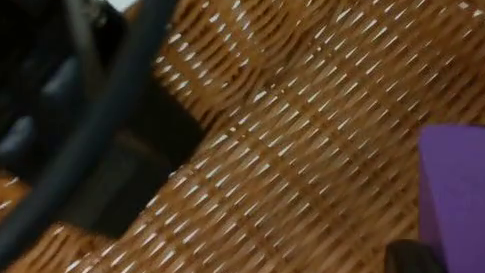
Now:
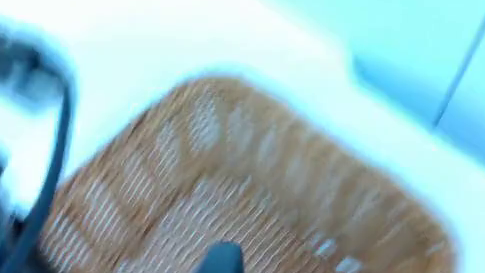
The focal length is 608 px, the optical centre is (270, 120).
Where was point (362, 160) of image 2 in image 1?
out of view
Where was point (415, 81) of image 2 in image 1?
out of view
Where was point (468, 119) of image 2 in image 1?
out of view
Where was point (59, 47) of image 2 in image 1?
out of view
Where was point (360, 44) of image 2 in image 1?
out of view
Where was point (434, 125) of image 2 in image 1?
out of view
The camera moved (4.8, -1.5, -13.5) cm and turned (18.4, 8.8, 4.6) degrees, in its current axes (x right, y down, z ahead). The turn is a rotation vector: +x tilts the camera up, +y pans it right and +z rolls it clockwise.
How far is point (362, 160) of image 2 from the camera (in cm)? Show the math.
In image 1: out of view, so can't triangulate
Estimated depth: about 48.2 cm
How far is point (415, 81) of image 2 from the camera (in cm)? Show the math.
In image 1: out of view, so can't triangulate
Estimated depth: about 66.9 cm
